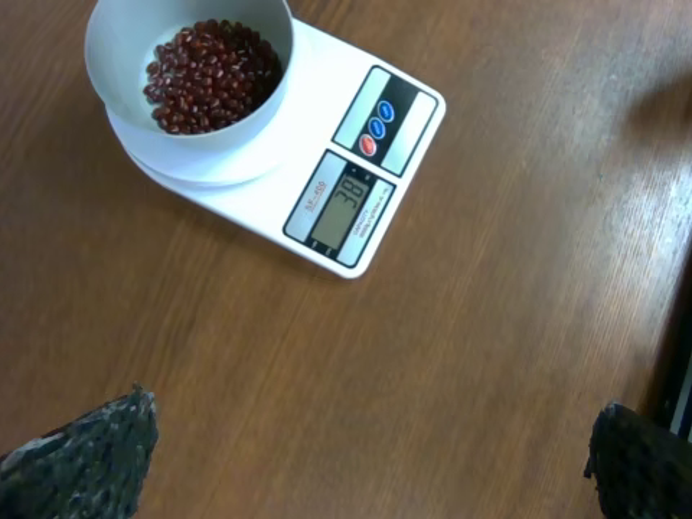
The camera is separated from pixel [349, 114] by 333 mm.
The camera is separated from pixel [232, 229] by 345 mm.
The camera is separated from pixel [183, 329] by 334 mm.
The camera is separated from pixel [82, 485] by 76 mm.
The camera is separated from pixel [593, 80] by 356 mm.
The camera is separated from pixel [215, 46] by 316 mm.
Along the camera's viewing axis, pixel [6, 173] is 360 mm out.
